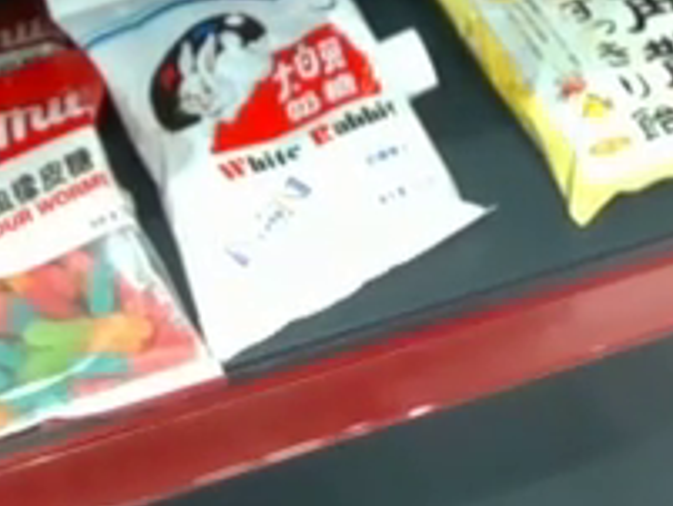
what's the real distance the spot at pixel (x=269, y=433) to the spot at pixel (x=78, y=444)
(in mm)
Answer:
~81mm
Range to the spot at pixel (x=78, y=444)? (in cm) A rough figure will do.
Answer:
~44cm
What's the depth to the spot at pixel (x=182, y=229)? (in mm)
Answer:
~474mm
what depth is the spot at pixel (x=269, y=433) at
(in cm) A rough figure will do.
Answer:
~47cm
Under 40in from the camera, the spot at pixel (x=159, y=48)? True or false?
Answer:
True
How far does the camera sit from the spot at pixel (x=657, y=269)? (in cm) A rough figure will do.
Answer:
~50cm
